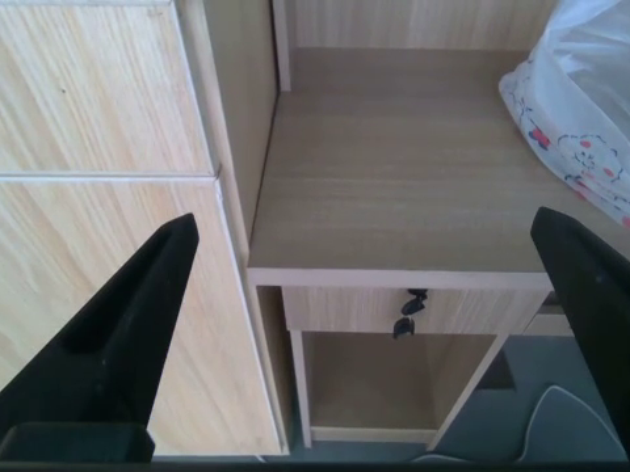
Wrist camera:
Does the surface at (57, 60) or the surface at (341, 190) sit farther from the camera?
the surface at (341, 190)
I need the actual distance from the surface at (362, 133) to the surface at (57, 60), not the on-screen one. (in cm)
about 37.4 cm
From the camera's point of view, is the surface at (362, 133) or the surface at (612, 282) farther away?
the surface at (362, 133)
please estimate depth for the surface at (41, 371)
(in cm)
about 7.5 cm
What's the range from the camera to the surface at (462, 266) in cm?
about 42.8 cm
